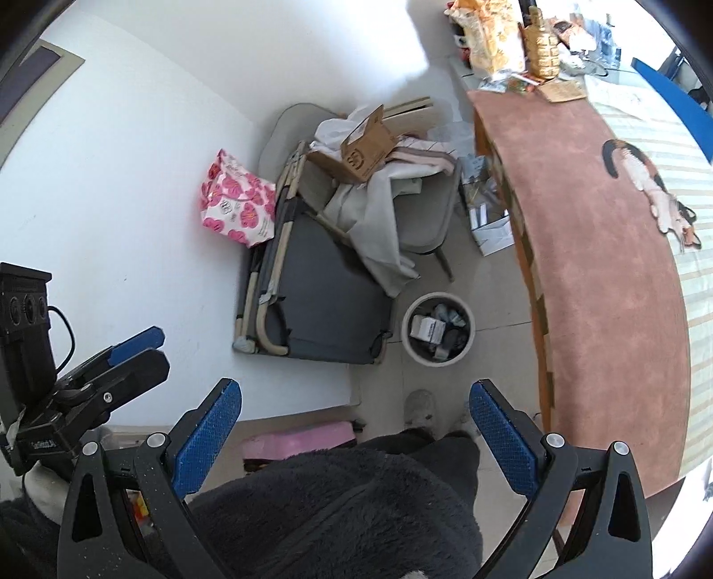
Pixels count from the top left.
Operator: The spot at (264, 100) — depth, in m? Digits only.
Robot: 0.710
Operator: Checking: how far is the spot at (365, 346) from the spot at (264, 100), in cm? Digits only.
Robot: 100.1
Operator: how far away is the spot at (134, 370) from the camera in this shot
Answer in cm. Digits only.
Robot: 9.8
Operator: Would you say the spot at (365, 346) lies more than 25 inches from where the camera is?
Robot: Yes.
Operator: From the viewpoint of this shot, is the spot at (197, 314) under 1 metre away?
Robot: Yes.
